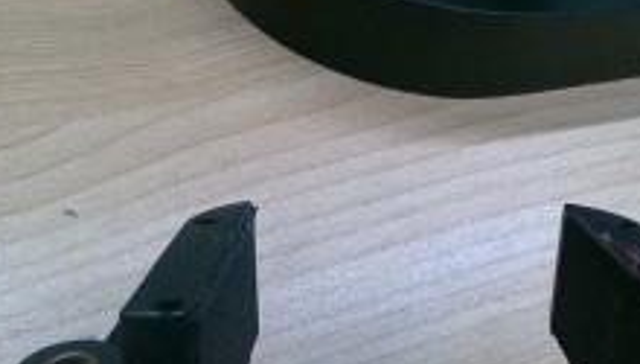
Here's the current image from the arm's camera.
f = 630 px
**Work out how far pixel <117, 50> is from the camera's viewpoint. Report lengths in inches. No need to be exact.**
Around 7 inches.

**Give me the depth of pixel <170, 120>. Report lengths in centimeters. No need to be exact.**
Around 16 centimeters.

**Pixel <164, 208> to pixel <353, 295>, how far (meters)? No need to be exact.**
Around 0.05 meters.

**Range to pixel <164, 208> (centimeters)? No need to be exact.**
Around 15 centimeters.

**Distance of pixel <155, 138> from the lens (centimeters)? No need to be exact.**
Around 16 centimeters.

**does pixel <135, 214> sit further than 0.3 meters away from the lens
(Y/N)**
N.

